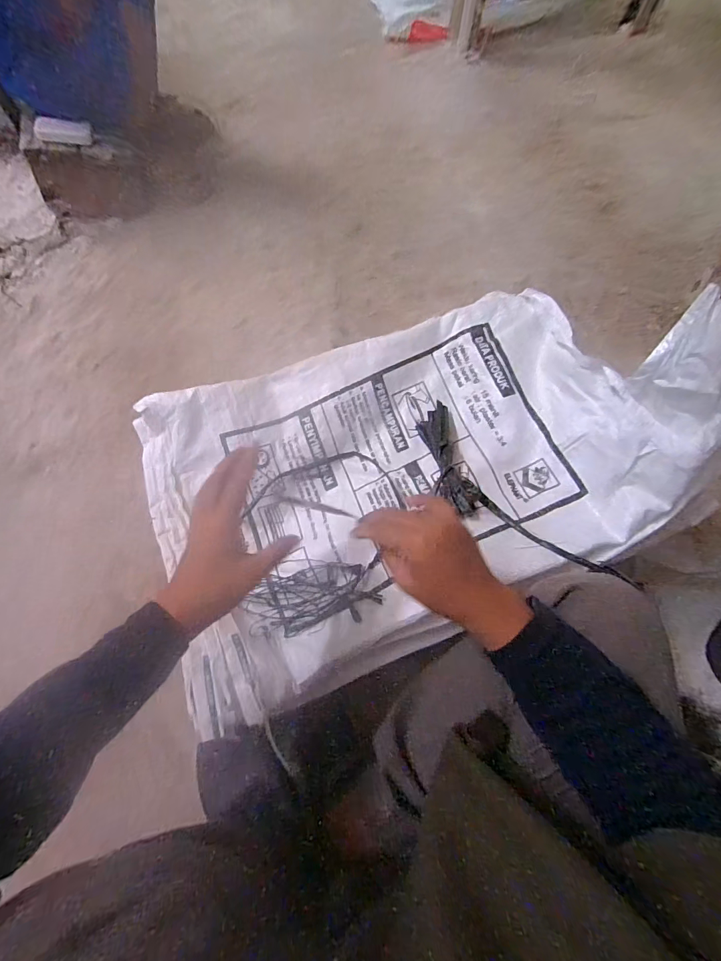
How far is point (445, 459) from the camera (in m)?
0.523
